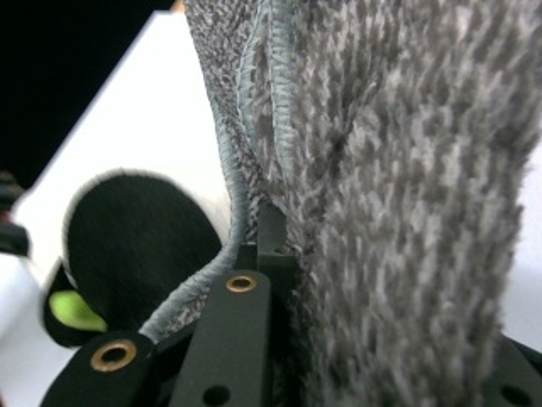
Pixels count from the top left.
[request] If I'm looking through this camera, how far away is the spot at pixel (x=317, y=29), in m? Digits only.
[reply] 0.080
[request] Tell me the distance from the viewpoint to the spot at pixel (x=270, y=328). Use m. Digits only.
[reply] 0.065
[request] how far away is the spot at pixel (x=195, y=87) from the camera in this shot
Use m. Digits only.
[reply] 0.440
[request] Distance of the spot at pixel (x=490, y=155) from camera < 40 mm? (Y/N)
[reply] N
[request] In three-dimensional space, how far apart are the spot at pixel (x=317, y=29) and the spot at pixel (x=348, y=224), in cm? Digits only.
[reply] 4.4
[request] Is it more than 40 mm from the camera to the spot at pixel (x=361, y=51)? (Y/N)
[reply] Y
